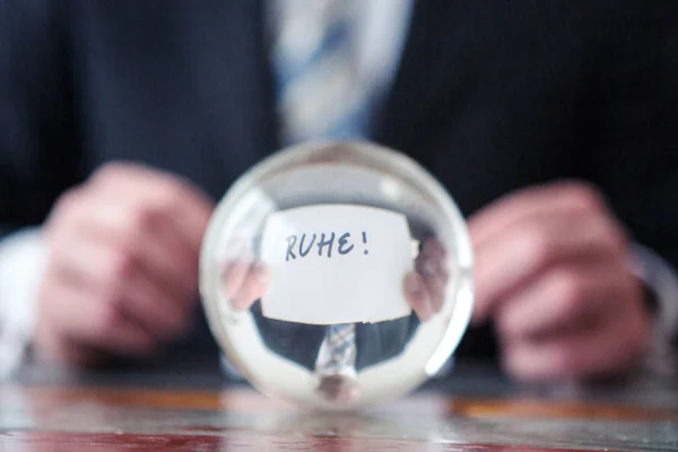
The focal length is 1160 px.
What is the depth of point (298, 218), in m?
0.385
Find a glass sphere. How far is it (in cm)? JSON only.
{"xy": [338, 275], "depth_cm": 37.7}
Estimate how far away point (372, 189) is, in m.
0.389
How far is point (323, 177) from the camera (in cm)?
39.0
